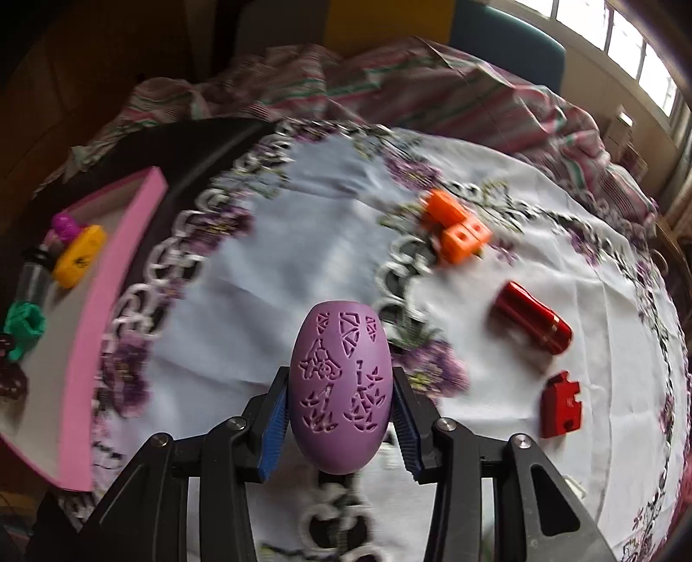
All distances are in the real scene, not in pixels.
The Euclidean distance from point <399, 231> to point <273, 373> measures 14.3 cm.
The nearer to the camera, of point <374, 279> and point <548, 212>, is point <374, 279>.
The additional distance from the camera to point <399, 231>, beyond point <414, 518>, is 10.1 cm.
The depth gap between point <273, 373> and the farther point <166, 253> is 3.9 cm.
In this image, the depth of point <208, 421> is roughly 12.5 cm.
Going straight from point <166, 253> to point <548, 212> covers 40.4 cm.
